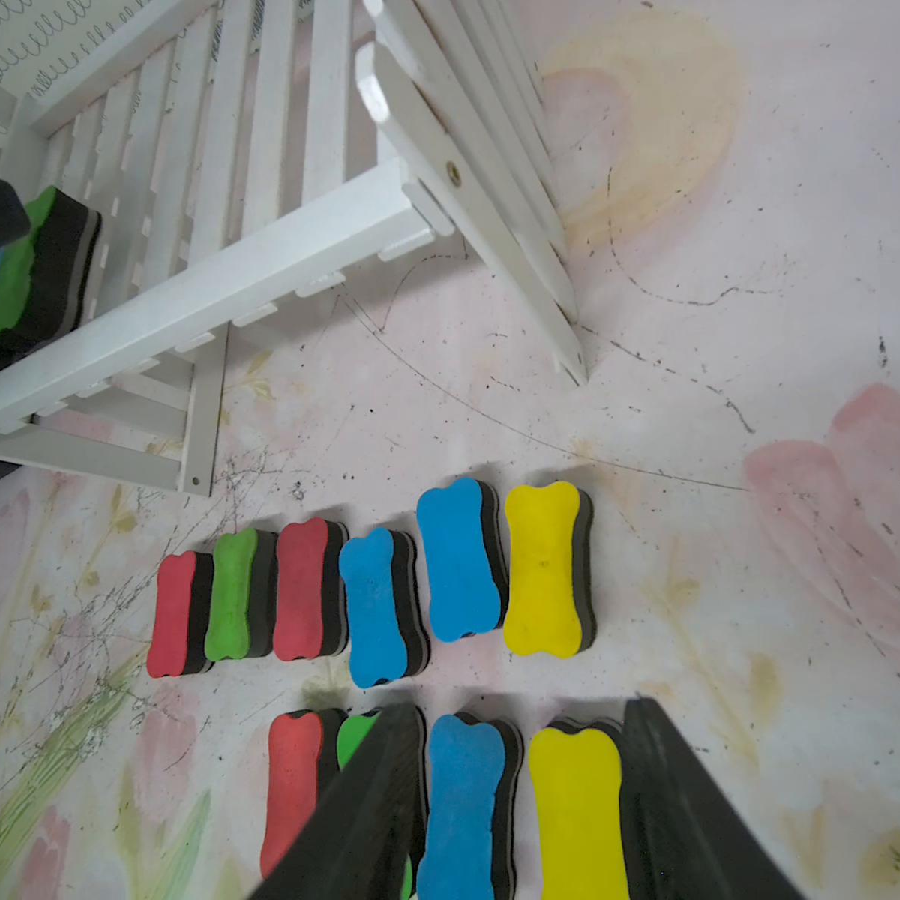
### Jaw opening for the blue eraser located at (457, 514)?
1.5 inches

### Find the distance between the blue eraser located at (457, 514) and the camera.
10.0 inches

